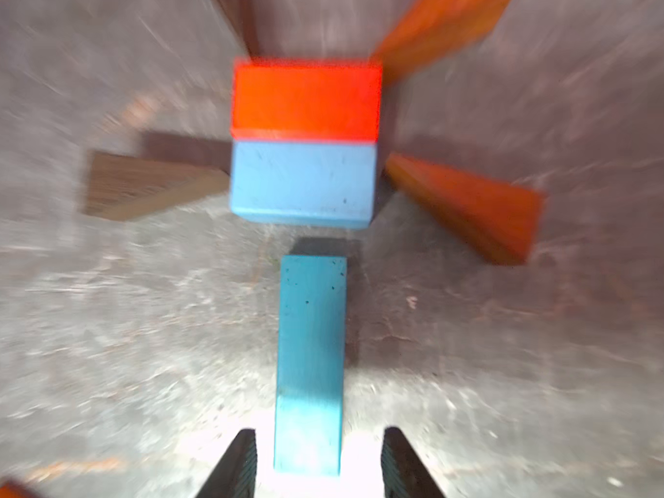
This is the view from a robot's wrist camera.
Q1. What is the Euclidean distance between the blue bar @ [311, 363] and the red-topped blue cube @ [305, 143] in cm? No need to be exact.
A1. 9 centimetres

Q2. Before the grasp: does the blue bar fit within a 1 centimetre grip aperture? Yes or no?
A2. no

Q3. What distance is the blue bar from the camera at in cm? No need to be exact.
A3. 14 centimetres

Q4. please estimate depth for the red-topped blue cube
Report lengths in cm. No need to be exact.
A4. 13 centimetres

